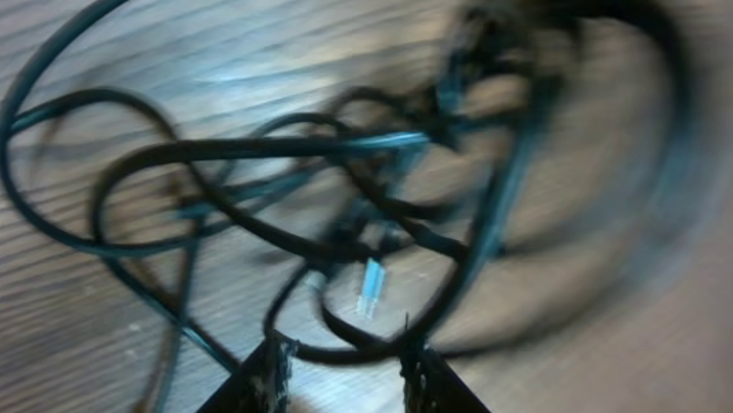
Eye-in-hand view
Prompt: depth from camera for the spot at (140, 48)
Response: 165 millimeters

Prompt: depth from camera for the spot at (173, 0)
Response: 167 millimeters

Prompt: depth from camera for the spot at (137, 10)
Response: 163 millimeters

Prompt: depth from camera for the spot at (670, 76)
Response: 271 millimeters

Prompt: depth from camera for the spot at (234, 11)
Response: 176 millimeters

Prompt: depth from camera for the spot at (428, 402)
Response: 72 millimeters

